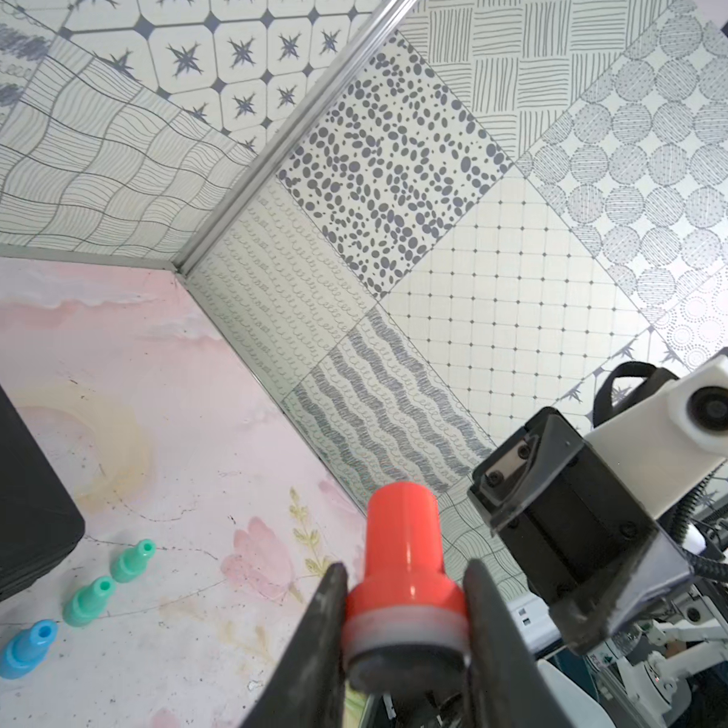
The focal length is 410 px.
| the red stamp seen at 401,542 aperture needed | 2 cm |
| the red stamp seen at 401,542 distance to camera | 9 cm |
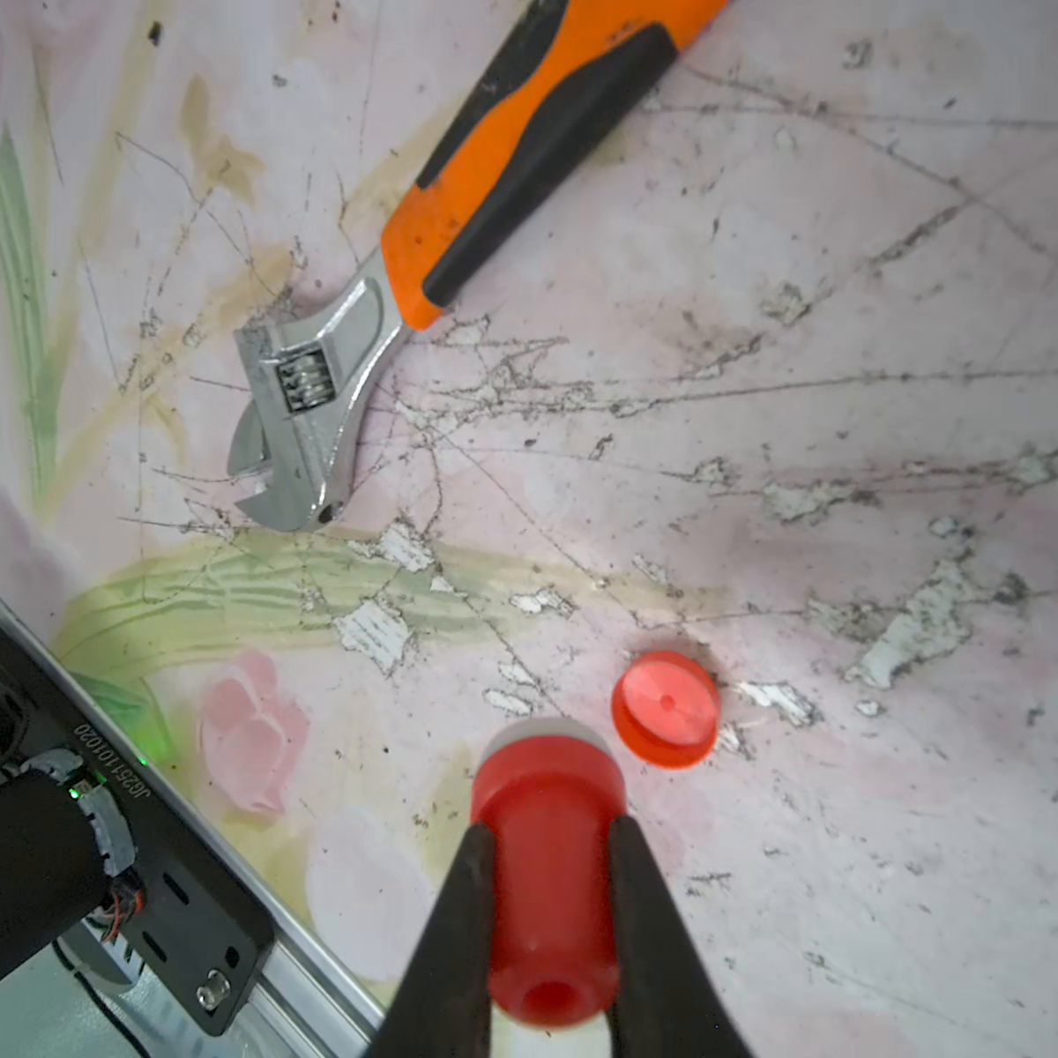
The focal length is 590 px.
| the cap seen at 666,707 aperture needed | 3 cm |
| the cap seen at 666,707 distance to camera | 15 cm |
